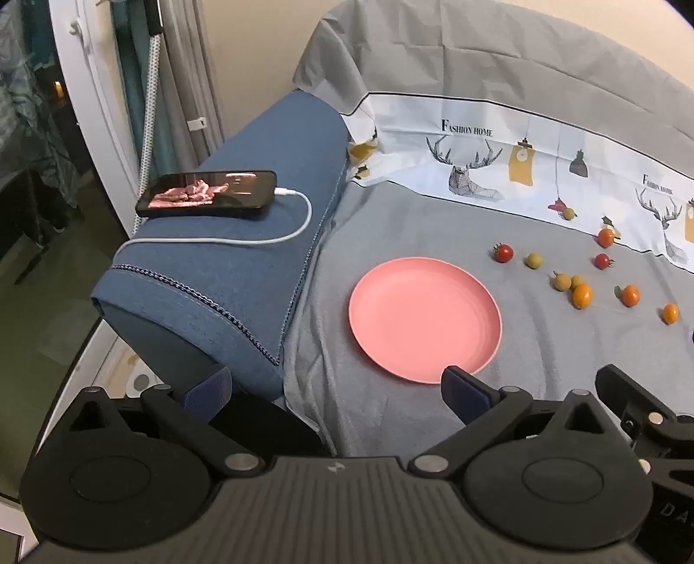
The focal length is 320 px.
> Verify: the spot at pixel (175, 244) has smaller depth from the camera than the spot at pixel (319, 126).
yes
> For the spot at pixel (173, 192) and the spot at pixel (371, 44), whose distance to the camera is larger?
the spot at pixel (371, 44)
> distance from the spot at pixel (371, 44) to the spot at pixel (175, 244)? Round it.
roughly 62 centimetres
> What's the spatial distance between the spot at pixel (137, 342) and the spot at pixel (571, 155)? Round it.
roughly 93 centimetres
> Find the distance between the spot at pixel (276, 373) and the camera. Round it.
roughly 32 centimetres
